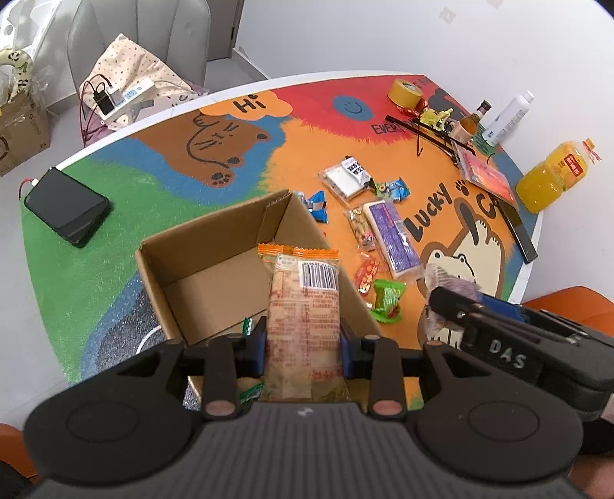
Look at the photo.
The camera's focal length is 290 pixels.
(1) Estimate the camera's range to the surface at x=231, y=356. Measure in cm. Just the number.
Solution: 8.5
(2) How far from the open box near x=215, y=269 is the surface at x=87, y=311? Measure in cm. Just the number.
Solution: 16.1
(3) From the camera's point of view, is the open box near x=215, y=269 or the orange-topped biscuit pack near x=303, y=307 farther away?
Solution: open box
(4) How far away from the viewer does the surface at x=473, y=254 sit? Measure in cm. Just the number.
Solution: 44.9
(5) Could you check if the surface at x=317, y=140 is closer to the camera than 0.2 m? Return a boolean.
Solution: False
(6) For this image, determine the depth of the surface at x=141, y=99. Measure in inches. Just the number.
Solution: 25.2
